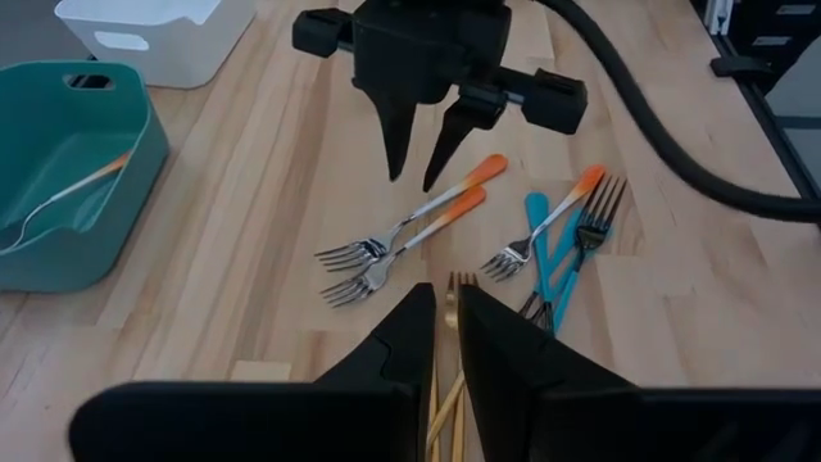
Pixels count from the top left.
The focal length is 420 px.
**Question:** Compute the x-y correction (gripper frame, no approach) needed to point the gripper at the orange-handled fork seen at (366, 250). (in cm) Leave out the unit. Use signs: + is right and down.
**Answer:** -5.0, 7.6

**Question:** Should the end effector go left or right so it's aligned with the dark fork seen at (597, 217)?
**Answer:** right

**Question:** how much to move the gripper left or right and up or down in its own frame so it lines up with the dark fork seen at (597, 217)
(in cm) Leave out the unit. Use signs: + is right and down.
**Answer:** 14.9, 5.3

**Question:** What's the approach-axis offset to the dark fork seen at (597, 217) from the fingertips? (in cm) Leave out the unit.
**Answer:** 24.9

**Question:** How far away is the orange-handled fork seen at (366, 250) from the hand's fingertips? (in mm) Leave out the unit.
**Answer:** 245

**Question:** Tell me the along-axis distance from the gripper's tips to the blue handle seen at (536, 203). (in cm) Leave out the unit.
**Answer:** 26.2

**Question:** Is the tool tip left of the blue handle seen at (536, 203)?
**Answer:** yes

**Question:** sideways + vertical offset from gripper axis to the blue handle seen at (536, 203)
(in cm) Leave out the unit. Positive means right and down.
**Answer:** 9.9, 4.4

